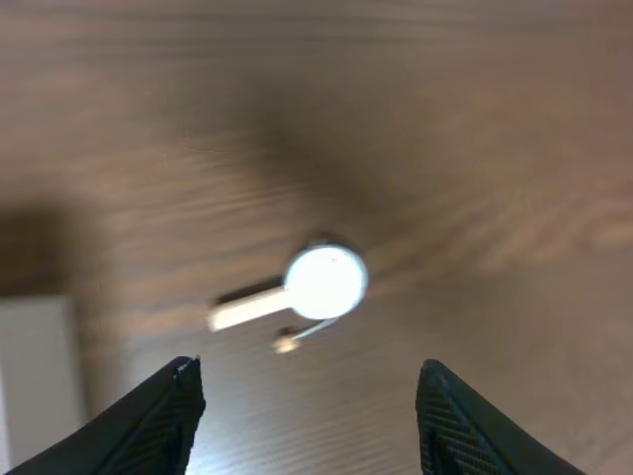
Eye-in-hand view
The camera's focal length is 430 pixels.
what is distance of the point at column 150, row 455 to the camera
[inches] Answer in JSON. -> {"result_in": 2.9}
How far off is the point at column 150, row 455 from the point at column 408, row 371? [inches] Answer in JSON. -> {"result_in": 10.3}
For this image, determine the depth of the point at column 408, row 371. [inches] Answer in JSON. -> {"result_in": 12.2}
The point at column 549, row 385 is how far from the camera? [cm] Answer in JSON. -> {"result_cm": 33.5}
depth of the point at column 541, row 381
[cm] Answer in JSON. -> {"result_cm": 33.3}
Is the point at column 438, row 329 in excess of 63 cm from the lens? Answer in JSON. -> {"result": false}
